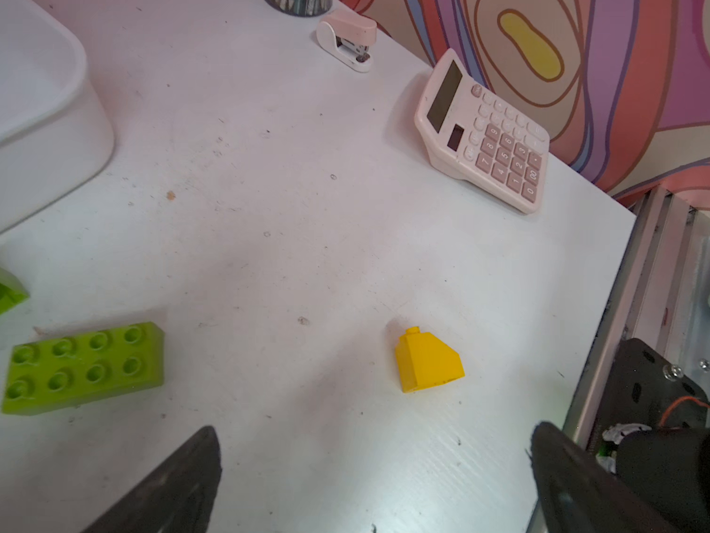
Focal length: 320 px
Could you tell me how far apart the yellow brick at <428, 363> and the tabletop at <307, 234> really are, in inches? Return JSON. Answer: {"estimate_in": 5.0}
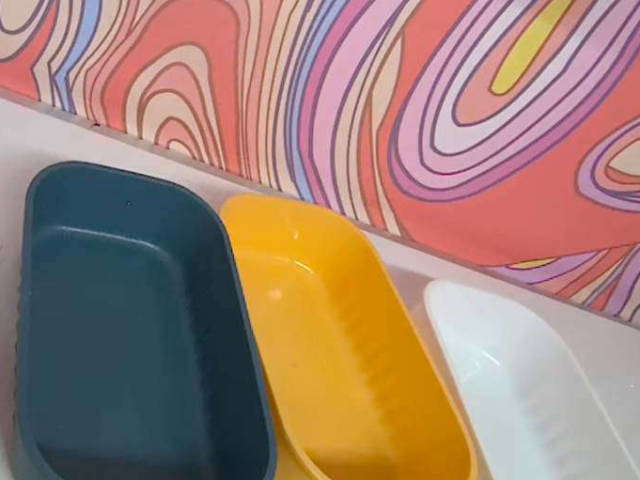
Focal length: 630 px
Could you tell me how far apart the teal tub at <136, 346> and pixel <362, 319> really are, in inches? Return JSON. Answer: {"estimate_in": 8.6}
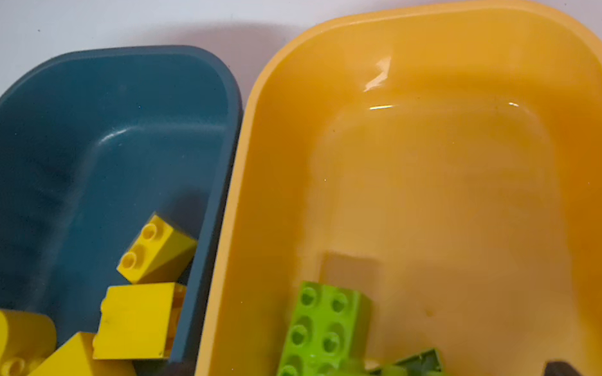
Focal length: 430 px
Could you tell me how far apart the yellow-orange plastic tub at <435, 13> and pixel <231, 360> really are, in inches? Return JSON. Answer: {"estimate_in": 6.6}
